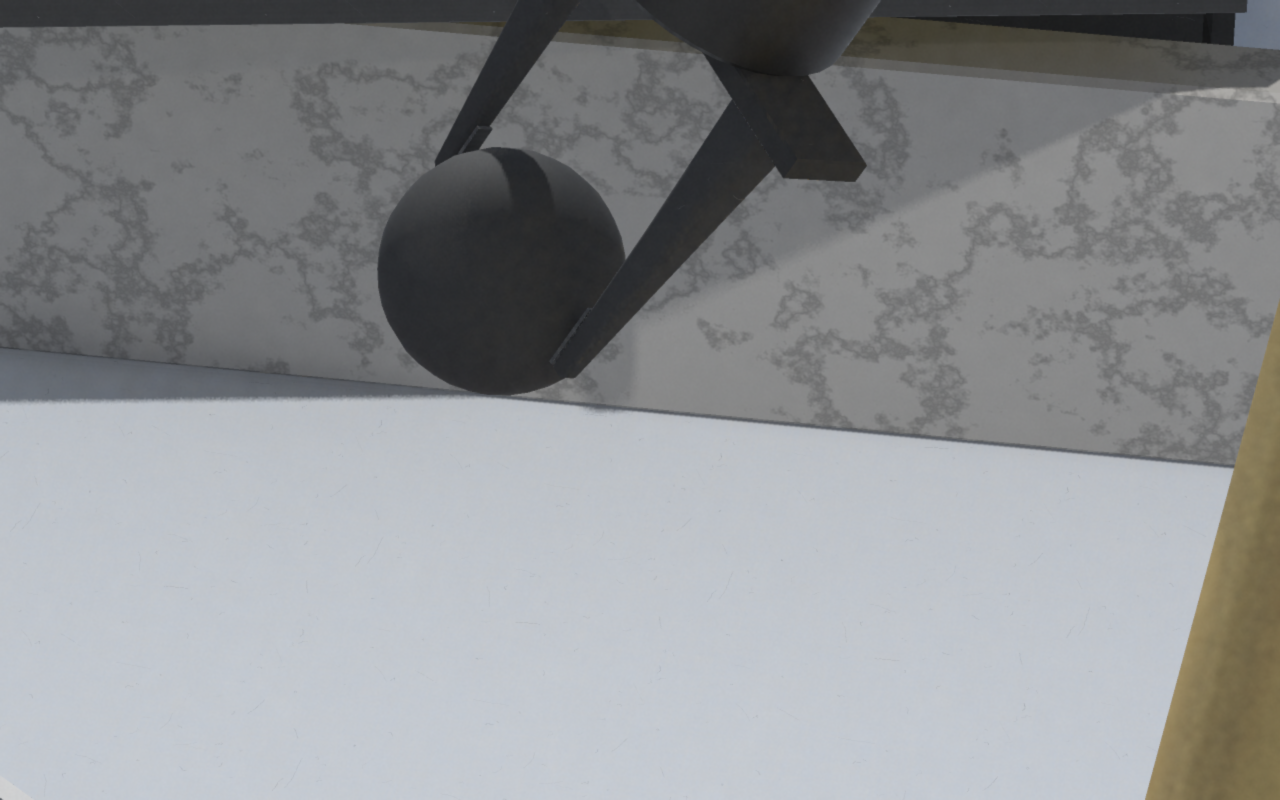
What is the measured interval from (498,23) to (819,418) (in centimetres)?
30.4

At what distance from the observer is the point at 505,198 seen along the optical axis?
4.024 feet

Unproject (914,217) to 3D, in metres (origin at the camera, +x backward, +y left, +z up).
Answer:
(-3.044, -0.153, 0.102)

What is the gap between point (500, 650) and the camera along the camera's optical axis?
2.98m

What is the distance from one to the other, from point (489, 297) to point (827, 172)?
93mm

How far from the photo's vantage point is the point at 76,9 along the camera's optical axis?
2914 mm

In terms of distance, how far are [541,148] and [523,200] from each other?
1.84 m

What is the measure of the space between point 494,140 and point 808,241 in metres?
0.18

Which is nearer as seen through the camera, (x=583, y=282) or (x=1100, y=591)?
(x=583, y=282)

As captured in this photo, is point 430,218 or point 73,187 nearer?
point 430,218

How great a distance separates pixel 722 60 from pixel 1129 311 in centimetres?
189.8

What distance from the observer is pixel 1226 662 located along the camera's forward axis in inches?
41.37

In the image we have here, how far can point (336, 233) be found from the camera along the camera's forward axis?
3.12 metres

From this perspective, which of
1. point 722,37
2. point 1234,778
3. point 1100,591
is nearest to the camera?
point 1234,778

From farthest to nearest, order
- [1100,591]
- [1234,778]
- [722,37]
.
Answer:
[1100,591]
[722,37]
[1234,778]

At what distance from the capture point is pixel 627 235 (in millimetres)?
3085

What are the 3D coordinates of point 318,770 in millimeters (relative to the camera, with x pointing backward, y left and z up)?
(-2894, 170, -196)

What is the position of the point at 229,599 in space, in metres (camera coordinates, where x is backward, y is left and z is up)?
(-3.016, 0.226, -0.110)

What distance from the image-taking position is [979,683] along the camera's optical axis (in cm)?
294.7

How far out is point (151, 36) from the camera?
3.07 m

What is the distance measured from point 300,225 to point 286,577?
0.714 feet

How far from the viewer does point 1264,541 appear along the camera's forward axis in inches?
40.50

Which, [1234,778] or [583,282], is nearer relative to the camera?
[1234,778]
